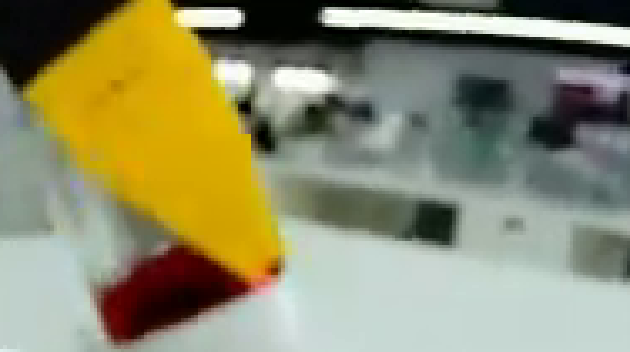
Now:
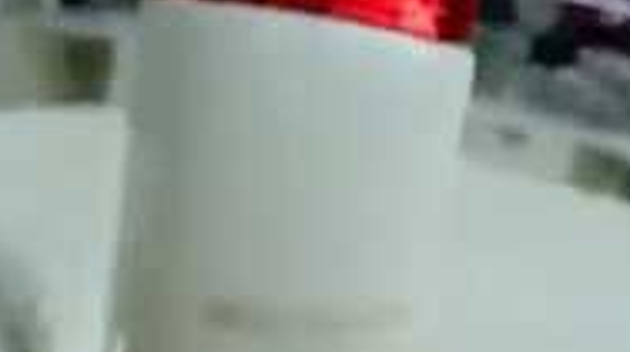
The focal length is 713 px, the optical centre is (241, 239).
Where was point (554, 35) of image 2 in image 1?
[551, 117]
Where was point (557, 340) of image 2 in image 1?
out of view
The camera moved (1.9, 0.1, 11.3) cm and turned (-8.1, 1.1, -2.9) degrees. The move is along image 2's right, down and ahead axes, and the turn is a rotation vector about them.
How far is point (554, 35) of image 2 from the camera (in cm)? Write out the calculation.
Match in image 1: (551, 117)
Lens distortion: too large to triangulate
Depth ≈ 457.3 cm
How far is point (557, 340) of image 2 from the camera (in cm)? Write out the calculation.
Match in image 1: out of view, so can't triangulate
Depth ≈ 31.0 cm
